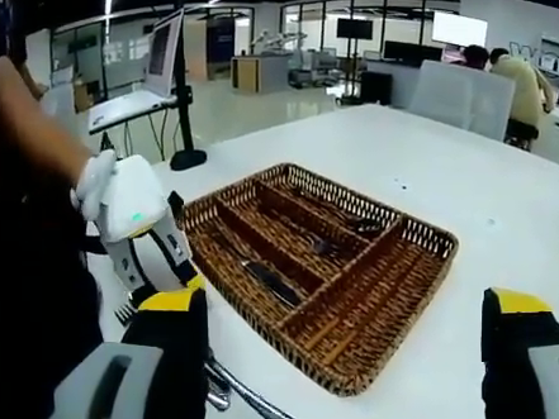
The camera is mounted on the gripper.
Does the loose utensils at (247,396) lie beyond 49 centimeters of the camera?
No.
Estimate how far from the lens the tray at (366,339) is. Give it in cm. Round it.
26 centimeters.
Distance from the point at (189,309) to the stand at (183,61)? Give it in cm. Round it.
89 centimeters.
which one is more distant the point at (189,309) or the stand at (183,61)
The stand at (183,61).
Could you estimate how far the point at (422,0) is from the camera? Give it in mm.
3353 millimeters.
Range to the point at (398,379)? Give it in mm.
215 millimeters.
